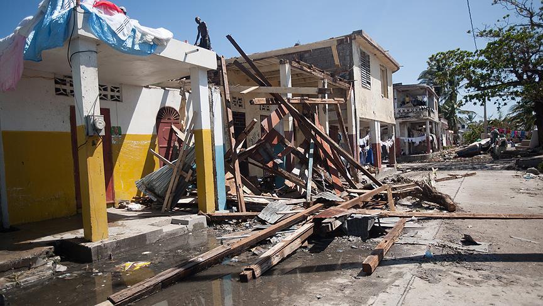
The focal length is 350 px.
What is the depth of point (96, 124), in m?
5.121
